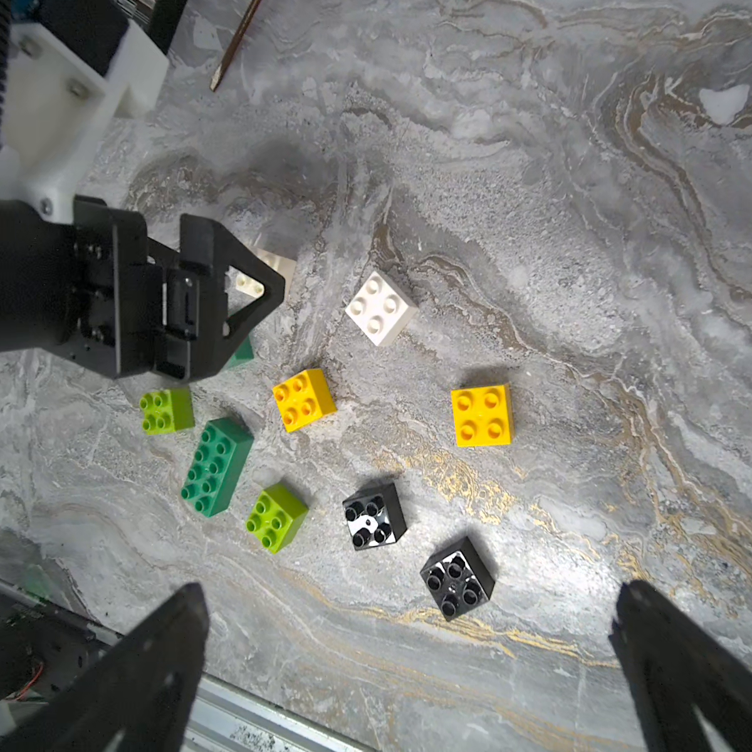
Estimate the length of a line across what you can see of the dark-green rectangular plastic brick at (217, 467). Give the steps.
Physical size ≈ 3.5 cm
Edge pixels: (193, 458), (239, 475)
Apparent size = √((239 − 193)² + (475 − 458)²) = 49 px
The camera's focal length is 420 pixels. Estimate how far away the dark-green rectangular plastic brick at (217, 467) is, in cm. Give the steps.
Distance from the camera = focal length × physical size / apparent size = 420 × 3.5 / 49 = 30.0 cm
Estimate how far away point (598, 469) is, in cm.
24.1
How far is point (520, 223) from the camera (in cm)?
25.1
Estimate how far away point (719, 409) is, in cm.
22.0
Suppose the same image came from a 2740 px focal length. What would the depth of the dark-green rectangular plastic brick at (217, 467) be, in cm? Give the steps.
Distance from the camera = focal length × physical size / apparent size = 2740 × 3.5 / 49 = 195.7 cm
